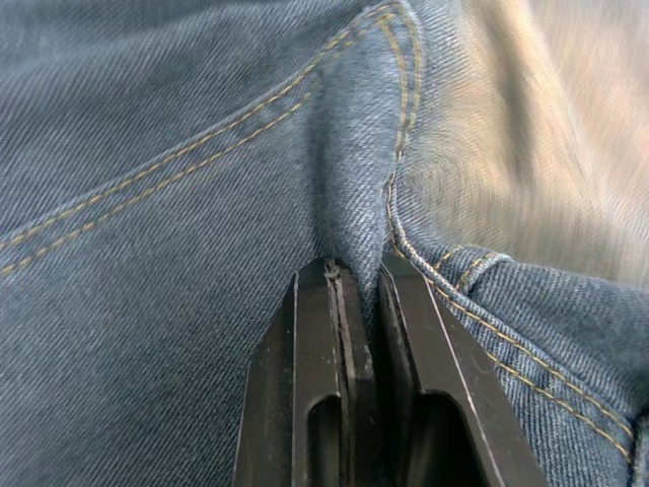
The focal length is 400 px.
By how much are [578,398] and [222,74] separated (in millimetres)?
115

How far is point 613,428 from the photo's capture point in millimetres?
86

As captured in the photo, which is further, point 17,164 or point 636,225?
point 636,225

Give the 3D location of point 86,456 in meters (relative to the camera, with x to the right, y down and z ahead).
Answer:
(-0.047, 0.043, 0.078)

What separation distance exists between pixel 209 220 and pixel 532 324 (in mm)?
79

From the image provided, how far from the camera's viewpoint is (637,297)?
9.1cm

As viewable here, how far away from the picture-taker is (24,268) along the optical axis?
0.084 meters

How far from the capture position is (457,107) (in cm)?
10.9

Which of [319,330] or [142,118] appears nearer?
[319,330]

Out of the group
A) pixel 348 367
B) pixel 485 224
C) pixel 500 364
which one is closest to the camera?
pixel 348 367

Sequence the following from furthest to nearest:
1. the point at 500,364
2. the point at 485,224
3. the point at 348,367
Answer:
the point at 485,224, the point at 500,364, the point at 348,367

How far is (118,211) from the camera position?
0.301 feet

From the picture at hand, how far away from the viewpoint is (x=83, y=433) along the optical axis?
0.262 feet

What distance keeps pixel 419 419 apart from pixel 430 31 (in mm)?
95

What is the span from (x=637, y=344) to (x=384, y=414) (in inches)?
2.59

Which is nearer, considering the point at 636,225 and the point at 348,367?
the point at 348,367

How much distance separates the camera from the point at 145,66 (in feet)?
0.319

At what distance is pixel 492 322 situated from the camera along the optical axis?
0.088 meters

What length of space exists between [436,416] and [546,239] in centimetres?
7.4

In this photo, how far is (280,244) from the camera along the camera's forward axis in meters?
0.095

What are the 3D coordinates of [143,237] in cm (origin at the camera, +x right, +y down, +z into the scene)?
(-4.2, -0.1, 9.1)

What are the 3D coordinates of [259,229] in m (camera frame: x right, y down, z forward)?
(-0.016, -0.003, 0.096)

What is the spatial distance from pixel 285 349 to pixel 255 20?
0.277ft
